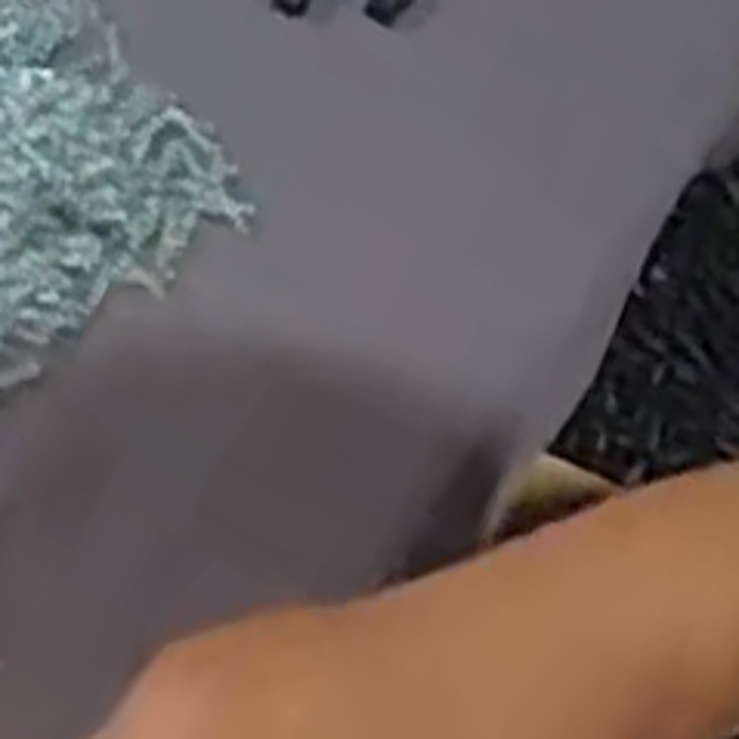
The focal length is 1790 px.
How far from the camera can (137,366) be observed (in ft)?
1.39

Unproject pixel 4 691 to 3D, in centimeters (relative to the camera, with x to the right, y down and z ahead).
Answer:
(-7.8, 6.9, 38.8)

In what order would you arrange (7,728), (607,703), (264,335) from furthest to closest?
(264,335)
(7,728)
(607,703)

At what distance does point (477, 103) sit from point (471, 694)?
0.784 ft

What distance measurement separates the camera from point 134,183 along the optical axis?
17.40 inches

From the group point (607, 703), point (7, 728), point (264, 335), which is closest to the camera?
point (607, 703)

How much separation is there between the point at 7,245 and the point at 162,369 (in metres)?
0.05

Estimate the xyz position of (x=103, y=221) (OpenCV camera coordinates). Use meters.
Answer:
(-0.065, -0.036, 0.435)

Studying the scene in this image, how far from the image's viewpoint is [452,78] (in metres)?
0.49

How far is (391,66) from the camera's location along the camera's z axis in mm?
486

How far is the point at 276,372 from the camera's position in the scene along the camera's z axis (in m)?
0.42

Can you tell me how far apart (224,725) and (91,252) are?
0.17m

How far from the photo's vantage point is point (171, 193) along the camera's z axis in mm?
443

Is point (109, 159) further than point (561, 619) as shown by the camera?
Yes

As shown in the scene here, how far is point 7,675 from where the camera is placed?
390 millimetres

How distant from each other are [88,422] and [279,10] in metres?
0.13

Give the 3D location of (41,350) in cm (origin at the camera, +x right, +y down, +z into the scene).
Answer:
(-7.7, -0.4, 42.0)

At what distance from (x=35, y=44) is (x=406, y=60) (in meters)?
0.10

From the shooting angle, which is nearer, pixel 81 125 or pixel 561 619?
pixel 561 619

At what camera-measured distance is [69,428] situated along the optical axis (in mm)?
413

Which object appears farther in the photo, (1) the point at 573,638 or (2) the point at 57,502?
(2) the point at 57,502

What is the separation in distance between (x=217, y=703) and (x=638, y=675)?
68 millimetres

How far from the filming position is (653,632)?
0.970 feet
